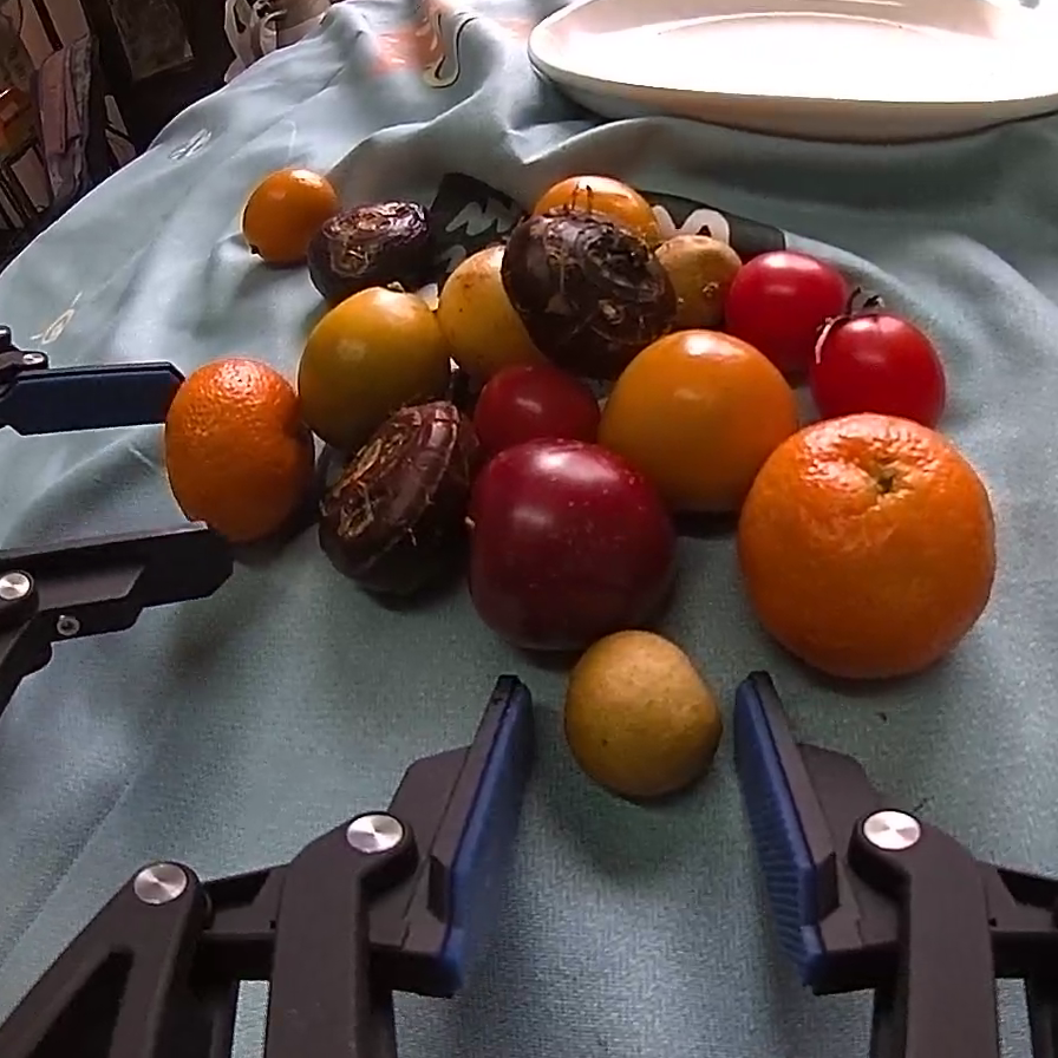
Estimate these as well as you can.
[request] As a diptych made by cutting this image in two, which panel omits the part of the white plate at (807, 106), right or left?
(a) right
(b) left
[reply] b
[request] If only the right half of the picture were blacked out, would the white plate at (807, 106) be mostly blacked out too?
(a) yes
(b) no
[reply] a
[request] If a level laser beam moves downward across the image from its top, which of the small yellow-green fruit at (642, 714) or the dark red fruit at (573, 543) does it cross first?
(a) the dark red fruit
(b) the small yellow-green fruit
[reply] a
